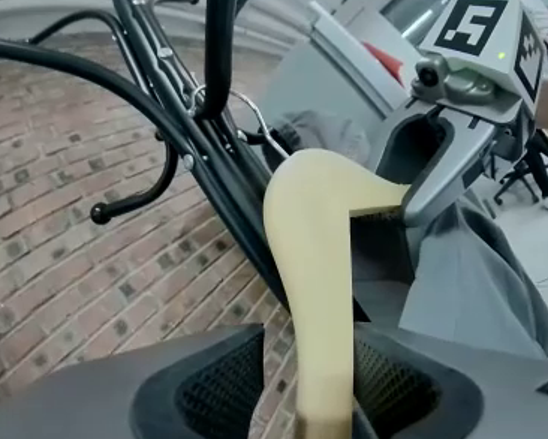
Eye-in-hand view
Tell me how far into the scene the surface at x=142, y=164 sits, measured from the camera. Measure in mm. 683 mm
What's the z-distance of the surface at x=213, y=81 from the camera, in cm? 11.8 cm
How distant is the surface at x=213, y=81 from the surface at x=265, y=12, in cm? 202.7 cm
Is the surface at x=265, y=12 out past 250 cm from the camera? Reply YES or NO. NO
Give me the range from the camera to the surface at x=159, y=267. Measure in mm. 579 mm
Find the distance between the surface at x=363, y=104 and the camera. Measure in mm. 351 mm
